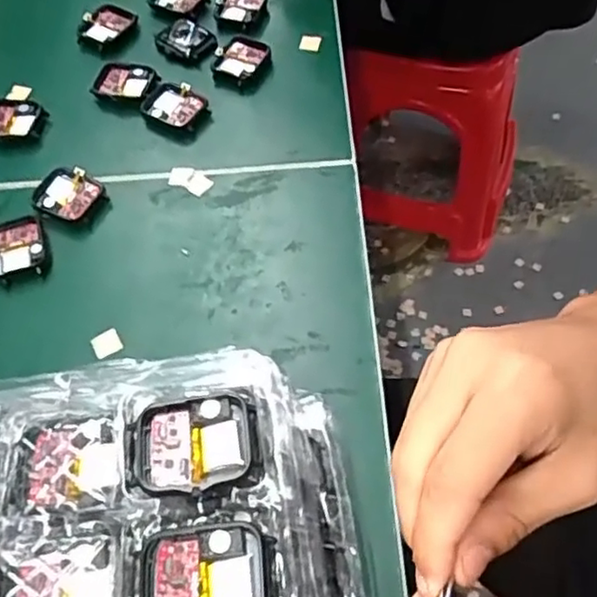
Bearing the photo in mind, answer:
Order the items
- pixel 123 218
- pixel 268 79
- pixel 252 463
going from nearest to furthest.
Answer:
pixel 252 463
pixel 123 218
pixel 268 79

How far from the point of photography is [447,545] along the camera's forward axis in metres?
0.219

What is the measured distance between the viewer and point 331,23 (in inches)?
20.83

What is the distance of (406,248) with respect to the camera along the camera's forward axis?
1315 millimetres

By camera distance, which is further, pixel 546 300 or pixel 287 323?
pixel 546 300

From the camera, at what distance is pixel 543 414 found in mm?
214

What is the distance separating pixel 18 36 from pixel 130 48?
99mm

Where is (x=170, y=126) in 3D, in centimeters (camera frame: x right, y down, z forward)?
(-9.4, -12.7, 48.0)

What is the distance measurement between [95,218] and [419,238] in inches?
37.39

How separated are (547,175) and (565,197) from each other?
0.069m

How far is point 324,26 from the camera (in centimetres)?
53.0

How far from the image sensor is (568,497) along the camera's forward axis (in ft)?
0.763

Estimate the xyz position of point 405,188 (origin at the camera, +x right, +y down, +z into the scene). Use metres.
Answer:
(0.240, -0.248, 1.440)

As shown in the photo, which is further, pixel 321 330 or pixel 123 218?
pixel 123 218

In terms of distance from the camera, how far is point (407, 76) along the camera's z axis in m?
0.984

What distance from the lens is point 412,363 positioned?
1172 millimetres

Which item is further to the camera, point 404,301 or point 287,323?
point 404,301

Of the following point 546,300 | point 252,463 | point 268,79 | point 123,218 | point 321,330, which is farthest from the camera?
point 546,300

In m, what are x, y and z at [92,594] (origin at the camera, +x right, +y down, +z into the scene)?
(-0.075, 0.109, 0.242)

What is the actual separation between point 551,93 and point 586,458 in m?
1.457

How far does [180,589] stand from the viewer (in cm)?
22.4

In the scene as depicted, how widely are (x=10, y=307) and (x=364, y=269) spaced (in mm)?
226
